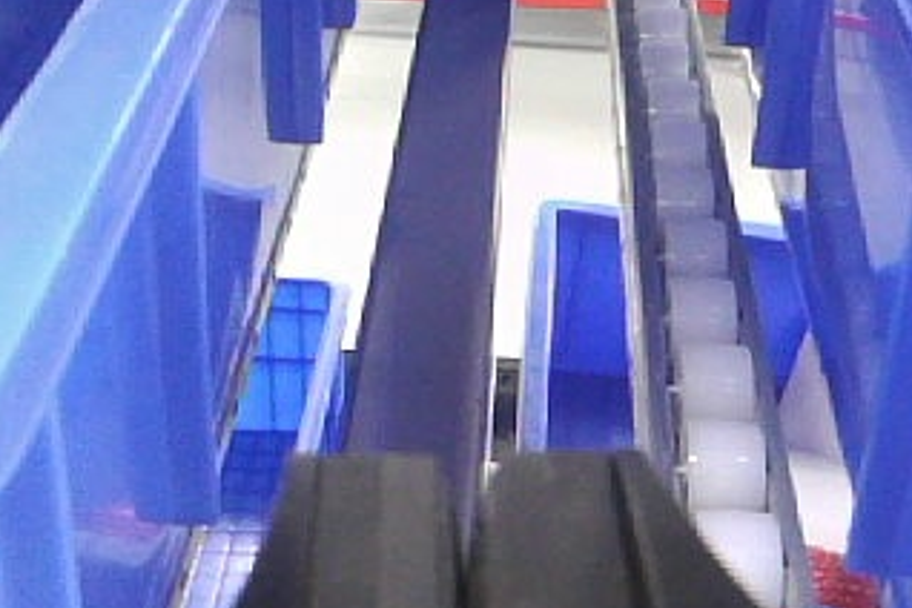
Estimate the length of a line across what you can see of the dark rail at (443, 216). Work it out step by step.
Real size ≈ 4.0 cm
Endpoints: (383, 208), (497, 225)
Size in the image = √((497 - 383)² + (225 - 208)²) = 115 px
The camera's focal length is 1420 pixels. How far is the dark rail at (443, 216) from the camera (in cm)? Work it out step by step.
Distance from the camera = focal length × real size / size in the image = 1420 × 4.0 / 115 = 49.4 cm
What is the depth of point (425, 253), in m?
0.461
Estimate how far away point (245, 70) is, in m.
0.376
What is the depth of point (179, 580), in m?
0.333
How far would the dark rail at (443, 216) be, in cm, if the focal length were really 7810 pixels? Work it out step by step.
Distance from the camera = focal length × real size / size in the image = 7810 × 4.0 / 115 = 271.7 cm
